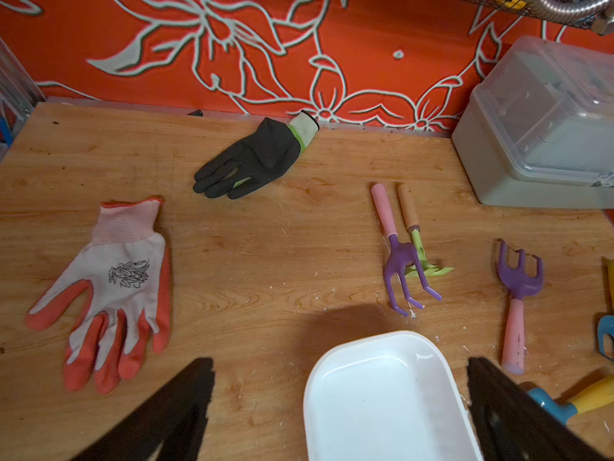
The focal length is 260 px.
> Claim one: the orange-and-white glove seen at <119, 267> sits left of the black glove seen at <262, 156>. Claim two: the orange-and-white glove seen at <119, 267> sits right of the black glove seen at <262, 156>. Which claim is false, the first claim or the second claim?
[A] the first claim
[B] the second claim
B
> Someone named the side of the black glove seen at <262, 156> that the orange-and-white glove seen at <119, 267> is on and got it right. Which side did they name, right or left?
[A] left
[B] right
A
